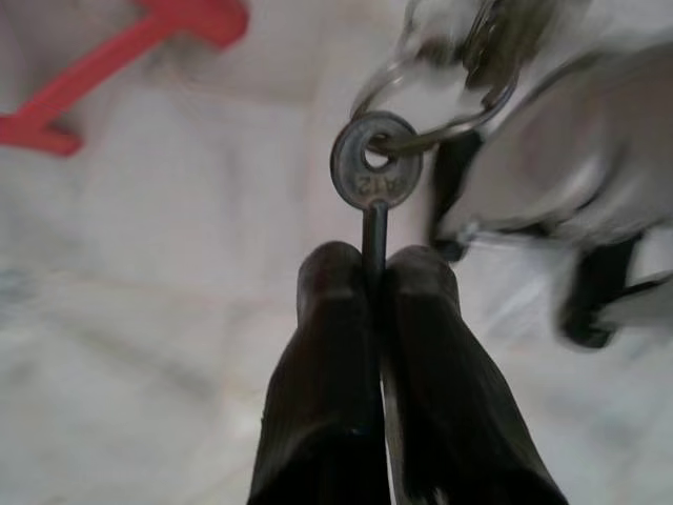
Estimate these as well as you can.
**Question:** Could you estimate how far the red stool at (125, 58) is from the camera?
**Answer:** Its depth is about 477 millimeters.

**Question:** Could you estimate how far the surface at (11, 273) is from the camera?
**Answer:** Its depth is about 740 millimeters.

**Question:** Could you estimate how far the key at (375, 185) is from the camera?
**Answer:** Its depth is about 93 millimeters.

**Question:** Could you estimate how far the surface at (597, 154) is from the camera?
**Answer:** Its depth is about 224 millimeters.

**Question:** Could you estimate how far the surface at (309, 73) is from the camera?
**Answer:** Its depth is about 574 millimeters.

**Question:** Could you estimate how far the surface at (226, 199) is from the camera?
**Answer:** Its depth is about 624 millimeters.

